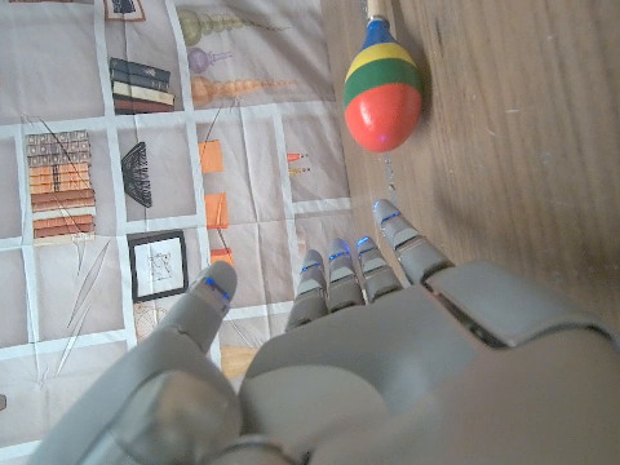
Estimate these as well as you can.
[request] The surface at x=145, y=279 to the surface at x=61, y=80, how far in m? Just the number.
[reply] 0.359
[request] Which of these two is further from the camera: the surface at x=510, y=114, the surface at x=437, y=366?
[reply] surface at x=510, y=114
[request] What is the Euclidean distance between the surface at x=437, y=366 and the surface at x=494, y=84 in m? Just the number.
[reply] 0.131
